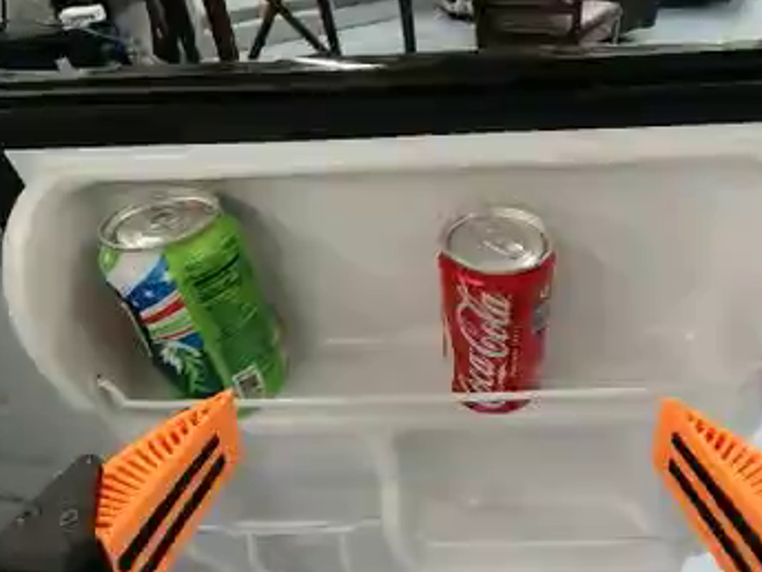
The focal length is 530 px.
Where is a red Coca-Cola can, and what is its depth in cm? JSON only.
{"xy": [497, 304], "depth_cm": 24.4}
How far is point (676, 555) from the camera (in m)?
0.39
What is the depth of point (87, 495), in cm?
9.6
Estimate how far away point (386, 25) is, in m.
3.51
